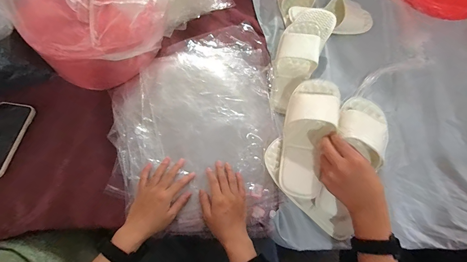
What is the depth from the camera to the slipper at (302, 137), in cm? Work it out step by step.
Edges: (319, 79), (296, 197)
Real span parallel to the image plane ≈ 24.6 cm
Span in the image = √((319 - 296)² + (197 - 79)²) = 120 px
Focal length ≈ 250 px
Depth = focal length · real span / span in the image = 250 · 24.6 / 120 = 51.2 cm
